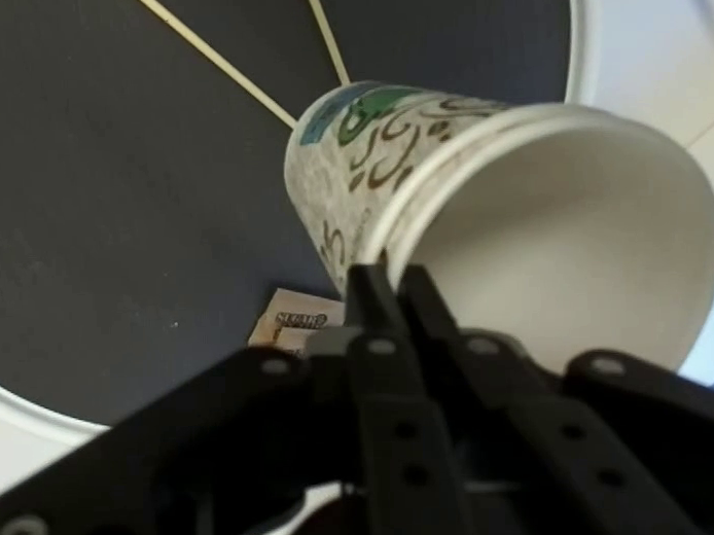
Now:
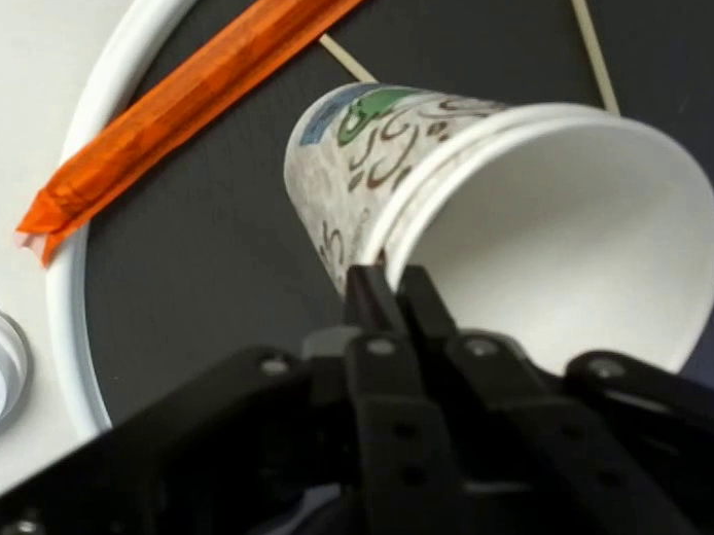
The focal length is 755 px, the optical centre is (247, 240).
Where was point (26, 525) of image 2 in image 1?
on the gripper
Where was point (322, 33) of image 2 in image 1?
out of view
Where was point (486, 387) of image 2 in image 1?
on the gripper
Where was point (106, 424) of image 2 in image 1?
out of view
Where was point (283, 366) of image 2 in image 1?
on the gripper
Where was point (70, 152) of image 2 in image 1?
out of view
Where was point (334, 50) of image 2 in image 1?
out of view
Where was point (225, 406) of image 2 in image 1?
on the gripper
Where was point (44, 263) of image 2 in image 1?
out of view
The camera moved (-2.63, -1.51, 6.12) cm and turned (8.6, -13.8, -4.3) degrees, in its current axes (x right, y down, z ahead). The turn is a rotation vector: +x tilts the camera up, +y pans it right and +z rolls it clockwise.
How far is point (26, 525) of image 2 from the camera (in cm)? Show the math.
Match in image 1: it moves with the camera, so can't triangulate
Depth by eye ≈ 8.7 cm
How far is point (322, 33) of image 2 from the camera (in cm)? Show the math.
Match in image 1: out of view, so can't triangulate
Depth by eye ≈ 30.7 cm
